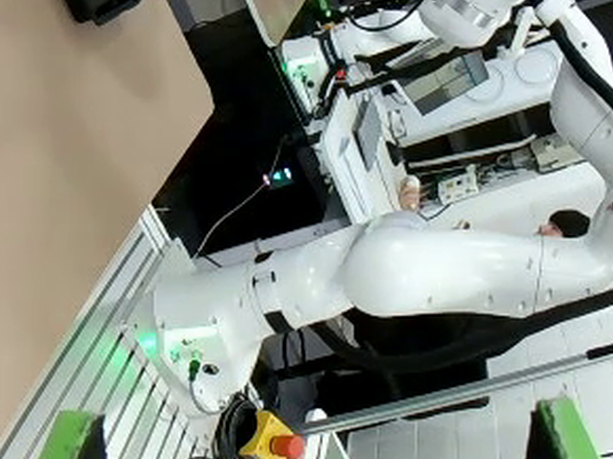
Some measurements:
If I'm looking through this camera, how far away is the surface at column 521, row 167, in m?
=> That's 5.113 m.
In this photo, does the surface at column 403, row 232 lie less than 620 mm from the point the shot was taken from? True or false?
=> False
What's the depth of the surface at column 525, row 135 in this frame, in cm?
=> Around 510.0 cm.
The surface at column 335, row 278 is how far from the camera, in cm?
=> The camera is 98.8 cm from the surface at column 335, row 278.
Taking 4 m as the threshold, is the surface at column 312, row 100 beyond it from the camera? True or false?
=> False
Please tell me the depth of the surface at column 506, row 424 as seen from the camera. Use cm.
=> Its depth is about 332.5 cm.
